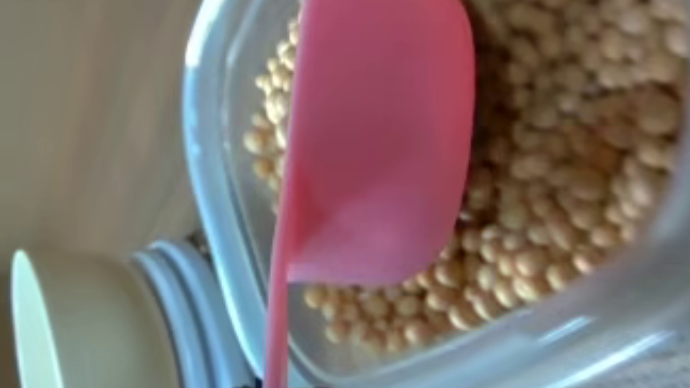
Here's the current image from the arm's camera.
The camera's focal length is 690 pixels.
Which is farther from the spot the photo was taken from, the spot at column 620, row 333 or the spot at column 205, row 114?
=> The spot at column 205, row 114.
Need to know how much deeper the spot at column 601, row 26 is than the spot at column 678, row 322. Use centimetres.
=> 4.4 cm.
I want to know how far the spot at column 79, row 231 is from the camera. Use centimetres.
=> 74.5 cm.
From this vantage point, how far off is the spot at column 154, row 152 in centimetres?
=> 48.1 cm.
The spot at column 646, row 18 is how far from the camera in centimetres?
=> 12.7 cm.
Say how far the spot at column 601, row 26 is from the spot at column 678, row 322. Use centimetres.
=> 6.6 cm.
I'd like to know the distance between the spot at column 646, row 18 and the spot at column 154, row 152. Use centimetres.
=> 40.2 cm.
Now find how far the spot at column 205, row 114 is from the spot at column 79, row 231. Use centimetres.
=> 60.2 cm.
